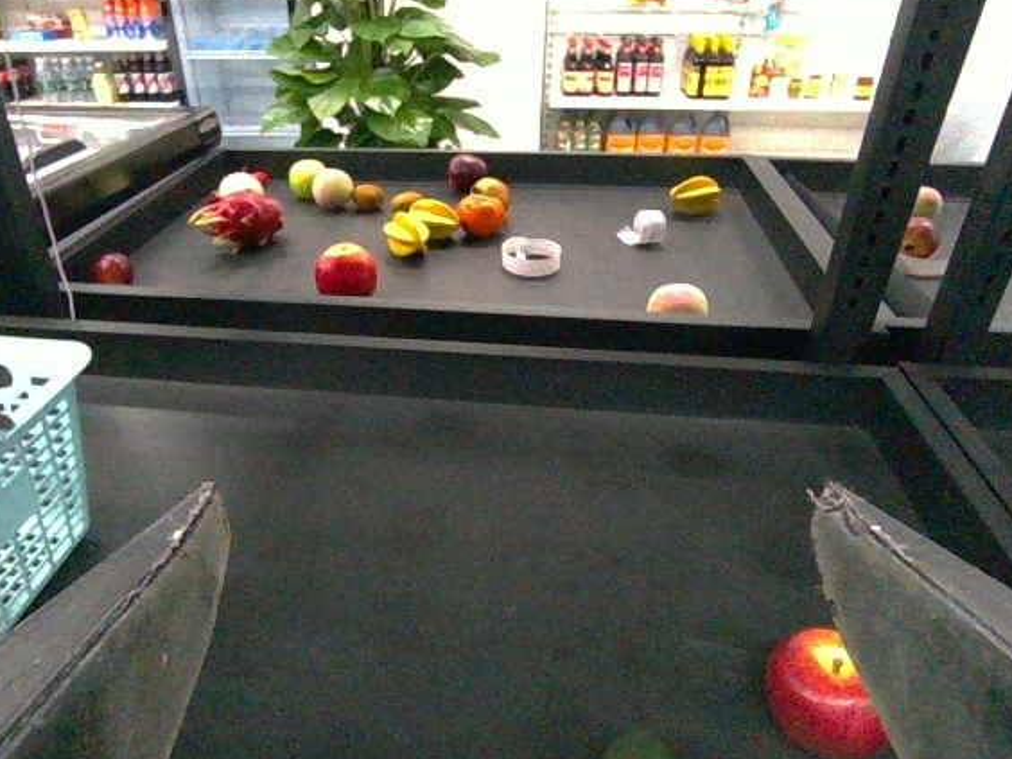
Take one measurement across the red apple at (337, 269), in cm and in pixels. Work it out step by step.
Actual span ≈ 8.7 cm
Edges: (316, 269), (375, 269)
Apparent span = 375 − 316 = 59 px
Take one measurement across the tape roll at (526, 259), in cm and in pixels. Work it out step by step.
Actual span ≈ 9.2 cm
Edges: (503, 257), (560, 257)
Apparent span = 560 − 503 = 57 px
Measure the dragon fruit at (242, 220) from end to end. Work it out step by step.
Actual span ≈ 13.5 cm
Edges: (205, 232), (280, 209)
Apparent span = √((280 − 205)² + (232 − 209)²) = 78 px
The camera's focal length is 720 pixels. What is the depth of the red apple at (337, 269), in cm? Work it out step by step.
Depth = focal length × actual span ÷ apparent span = 720 × 8.7 ÷ 59 = 106.2 cm
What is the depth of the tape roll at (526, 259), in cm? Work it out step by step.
Depth = focal length × actual span ÷ apparent span = 720 × 9.2 ÷ 57 = 116.2 cm
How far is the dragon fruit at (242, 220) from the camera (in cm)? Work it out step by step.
Depth = focal length × actual span ÷ apparent span = 720 × 13.5 ÷ 78 = 124.6 cm
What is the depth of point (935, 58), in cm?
63.1
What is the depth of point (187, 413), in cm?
83.9
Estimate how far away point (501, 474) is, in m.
0.738
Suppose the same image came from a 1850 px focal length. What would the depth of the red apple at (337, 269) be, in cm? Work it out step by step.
Depth = focal length × actual span ÷ apparent span = 1850 × 8.7 ÷ 59 = 272.8 cm
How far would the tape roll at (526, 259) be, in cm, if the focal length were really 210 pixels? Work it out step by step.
Depth = focal length × actual span ÷ apparent span = 210 × 9.2 ÷ 57 = 33.9 cm
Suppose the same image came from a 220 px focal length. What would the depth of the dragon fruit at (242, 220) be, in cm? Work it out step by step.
Depth = focal length × actual span ÷ apparent span = 220 × 13.5 ÷ 78 = 38.1 cm
